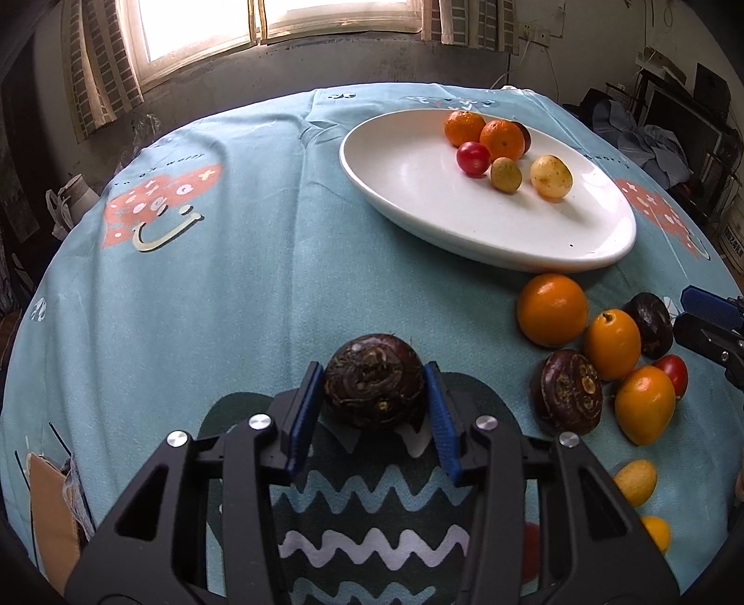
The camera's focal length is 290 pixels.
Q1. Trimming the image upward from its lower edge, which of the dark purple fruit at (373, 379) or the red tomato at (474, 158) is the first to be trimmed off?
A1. the dark purple fruit

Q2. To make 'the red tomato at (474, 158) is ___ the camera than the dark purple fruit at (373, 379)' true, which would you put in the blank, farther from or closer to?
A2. farther from

